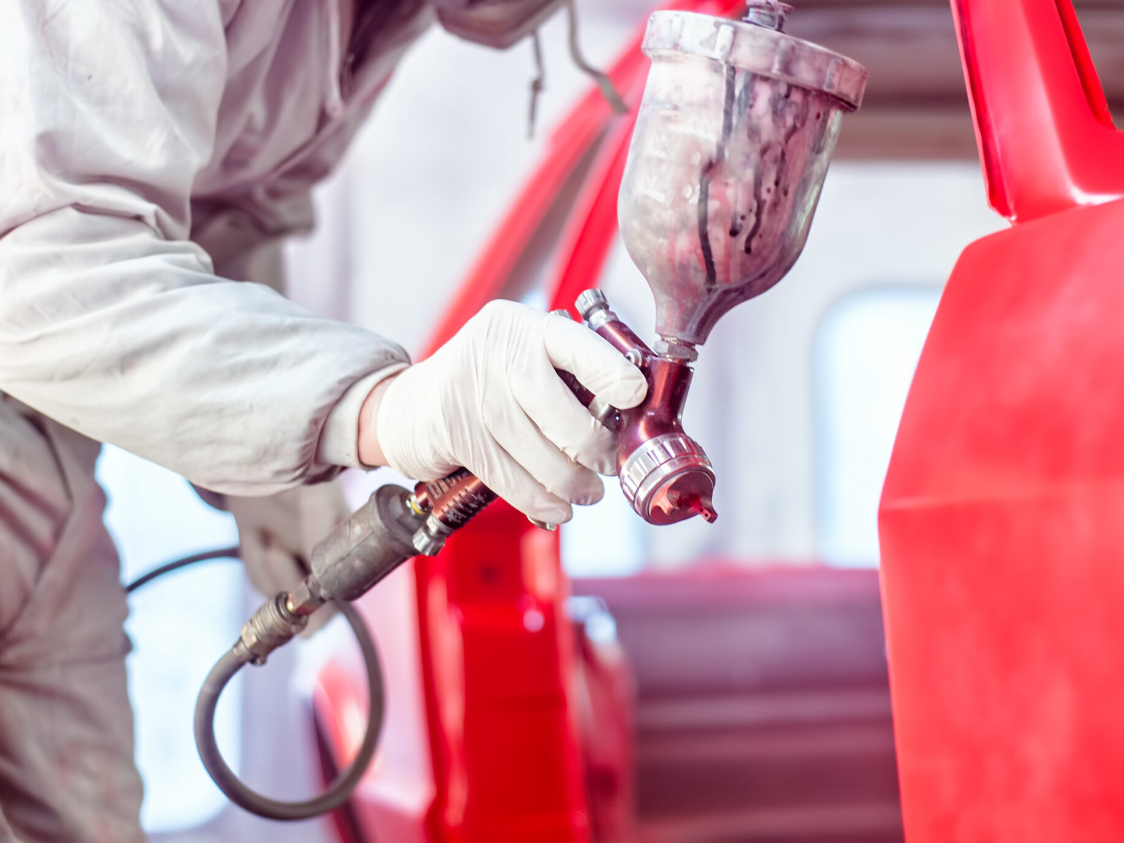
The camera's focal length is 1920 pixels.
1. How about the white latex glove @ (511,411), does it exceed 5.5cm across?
yes
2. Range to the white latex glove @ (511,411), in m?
Looks like 0.884m.
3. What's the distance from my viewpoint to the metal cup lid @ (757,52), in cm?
Close to 82.2cm.
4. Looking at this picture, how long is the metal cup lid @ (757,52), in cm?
I make the metal cup lid @ (757,52) about 9.7cm.
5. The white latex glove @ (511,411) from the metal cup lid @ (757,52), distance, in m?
The distance is about 0.197m.
